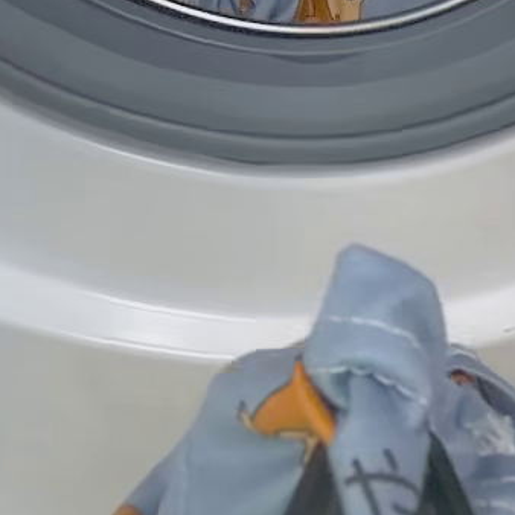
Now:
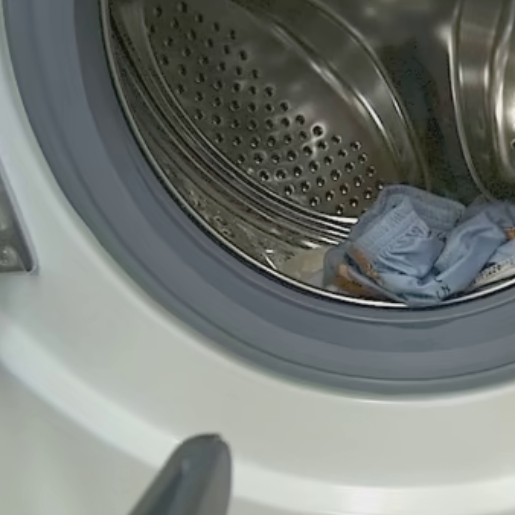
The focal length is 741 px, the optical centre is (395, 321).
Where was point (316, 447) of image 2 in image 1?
[149, 249]
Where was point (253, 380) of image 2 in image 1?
[27, 130]
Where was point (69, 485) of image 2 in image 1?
out of view
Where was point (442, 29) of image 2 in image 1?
out of view
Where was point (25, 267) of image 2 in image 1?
out of view
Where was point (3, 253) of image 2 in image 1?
out of view
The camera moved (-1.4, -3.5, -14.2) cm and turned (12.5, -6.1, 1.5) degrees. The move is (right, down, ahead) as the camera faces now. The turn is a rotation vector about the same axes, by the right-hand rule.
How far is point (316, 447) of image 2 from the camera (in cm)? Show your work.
Match in image 1: (149, 249)
Lens distortion: small
Corrected for the turn = (149, 249) rotated by (-12.5, 6.1, -1.5) degrees = (234, 417)
Parallax in x = 234 - 316 = -82 px
Pixels from centre = 234 - 395 = -161 px
Depth = (focal length × move right - pixels from centre × move ahead) / parallax = (741 × (-1.4) - (-161) × (-14.2)) / (-82) = (-1037.4 - 2286.2) / (-82) = -3323.6 / (-82) = 40.5 cm
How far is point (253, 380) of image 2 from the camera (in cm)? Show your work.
Match in image 1: (27, 130)
Lens distortion: small
Corrected for the turn = (27, 130) rotated by (-12.5, 6.1, -1.5) degrees = (127, 308)
Parallax in x = 127 - 253 = -126 px
Pixels from centre = 127 - 395 = -268 px
Depth = (focal length × move right - pixels from centre × move ahead) / parallax = (741 × (-1.4) - (-268) × (-14.2)) / (-126) = (-1037.4 - 3805.6) / (-126) = -4843 / (-126) = 38.4 cm
